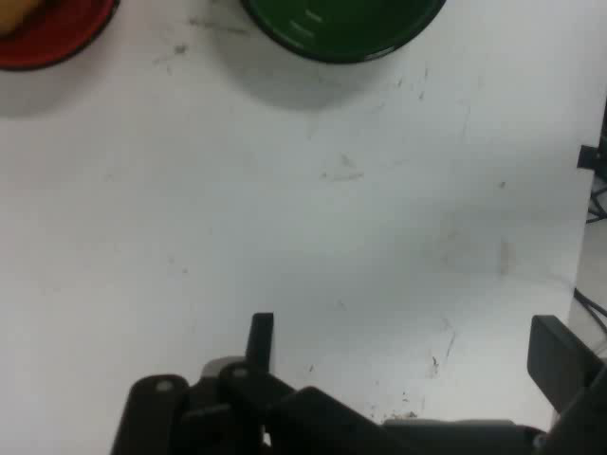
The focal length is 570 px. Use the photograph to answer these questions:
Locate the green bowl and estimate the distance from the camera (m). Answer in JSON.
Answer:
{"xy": [340, 27], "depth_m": 0.437}

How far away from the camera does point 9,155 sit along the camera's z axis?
46.3cm

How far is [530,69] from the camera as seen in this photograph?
17.97 inches

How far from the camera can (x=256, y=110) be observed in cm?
45.9

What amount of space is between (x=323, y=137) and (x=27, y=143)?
236 millimetres

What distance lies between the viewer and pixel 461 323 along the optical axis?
48.5cm

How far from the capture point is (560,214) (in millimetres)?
473

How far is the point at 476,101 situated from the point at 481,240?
11.2 cm

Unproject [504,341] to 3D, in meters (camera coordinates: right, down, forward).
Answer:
(0.169, 0.097, 0.488)

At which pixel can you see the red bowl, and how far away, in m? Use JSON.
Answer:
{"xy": [43, 37], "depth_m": 0.442}

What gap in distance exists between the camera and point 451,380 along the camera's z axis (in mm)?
492

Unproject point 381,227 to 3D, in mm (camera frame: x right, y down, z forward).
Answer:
(64, 1, 473)

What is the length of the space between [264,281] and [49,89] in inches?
8.97

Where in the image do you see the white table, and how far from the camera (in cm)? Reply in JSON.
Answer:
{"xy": [314, 246], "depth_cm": 47.5}

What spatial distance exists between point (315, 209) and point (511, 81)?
7.30 inches

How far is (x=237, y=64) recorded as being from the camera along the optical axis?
45.4cm

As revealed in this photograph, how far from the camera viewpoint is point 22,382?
0.489 m
